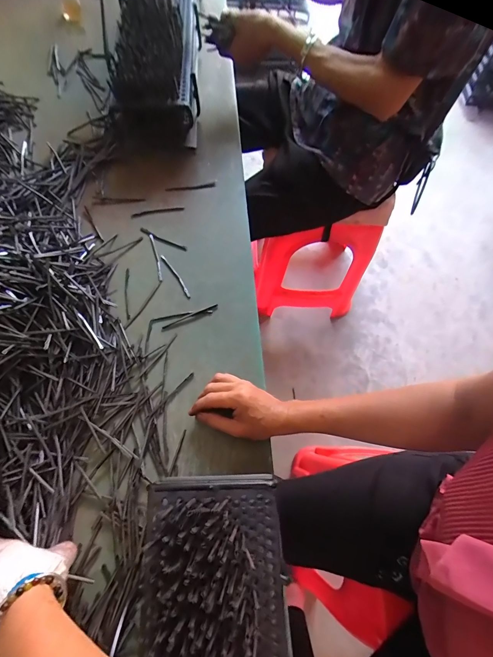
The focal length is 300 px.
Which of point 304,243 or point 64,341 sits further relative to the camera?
point 304,243

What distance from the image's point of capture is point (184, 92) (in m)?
0.58

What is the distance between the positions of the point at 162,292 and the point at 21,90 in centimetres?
61.3

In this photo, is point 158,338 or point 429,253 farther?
point 429,253

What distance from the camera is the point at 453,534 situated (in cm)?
29.4

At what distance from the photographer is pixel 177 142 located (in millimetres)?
621

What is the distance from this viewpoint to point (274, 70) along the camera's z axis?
0.82 metres

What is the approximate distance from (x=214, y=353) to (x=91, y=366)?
7.32 inches

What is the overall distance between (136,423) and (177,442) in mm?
66

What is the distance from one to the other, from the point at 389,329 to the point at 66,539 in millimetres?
1239

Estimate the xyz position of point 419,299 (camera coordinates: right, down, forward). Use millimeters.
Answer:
(748, -112, 1324)

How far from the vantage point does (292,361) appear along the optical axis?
1132 mm

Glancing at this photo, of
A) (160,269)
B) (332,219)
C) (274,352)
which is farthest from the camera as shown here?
(274,352)

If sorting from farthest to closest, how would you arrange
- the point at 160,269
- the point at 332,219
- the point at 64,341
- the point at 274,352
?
the point at 274,352 → the point at 332,219 → the point at 160,269 → the point at 64,341

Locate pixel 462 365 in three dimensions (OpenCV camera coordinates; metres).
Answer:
(0.881, 0.165, 1.231)

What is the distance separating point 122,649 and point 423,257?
5.117ft

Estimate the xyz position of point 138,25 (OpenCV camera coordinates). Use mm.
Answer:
(-200, -553, 609)

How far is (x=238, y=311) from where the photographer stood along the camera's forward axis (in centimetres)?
50.7

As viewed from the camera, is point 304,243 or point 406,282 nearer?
point 304,243

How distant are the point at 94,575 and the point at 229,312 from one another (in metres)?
0.40

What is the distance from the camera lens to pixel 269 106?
0.85 m

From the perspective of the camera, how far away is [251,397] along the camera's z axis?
0.38m

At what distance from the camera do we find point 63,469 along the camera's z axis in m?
0.38
